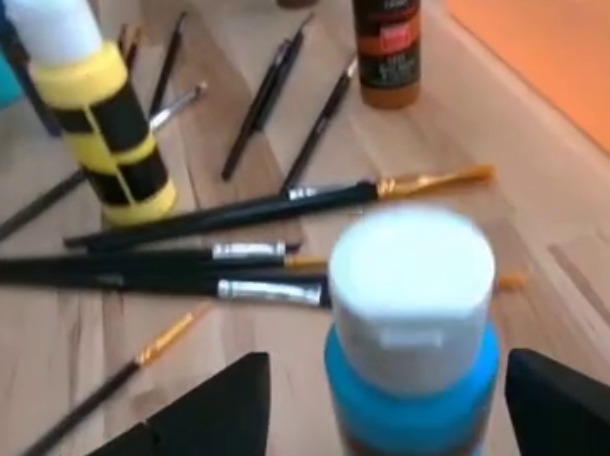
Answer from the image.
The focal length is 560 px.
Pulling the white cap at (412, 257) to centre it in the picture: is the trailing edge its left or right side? Right.
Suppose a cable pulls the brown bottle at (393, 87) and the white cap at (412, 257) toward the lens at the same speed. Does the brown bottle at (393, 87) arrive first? No.
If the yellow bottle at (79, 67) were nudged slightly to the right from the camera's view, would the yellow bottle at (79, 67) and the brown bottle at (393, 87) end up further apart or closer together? Closer together.
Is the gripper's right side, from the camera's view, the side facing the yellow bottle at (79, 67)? No.
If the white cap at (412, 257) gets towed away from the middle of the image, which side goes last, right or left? Left.
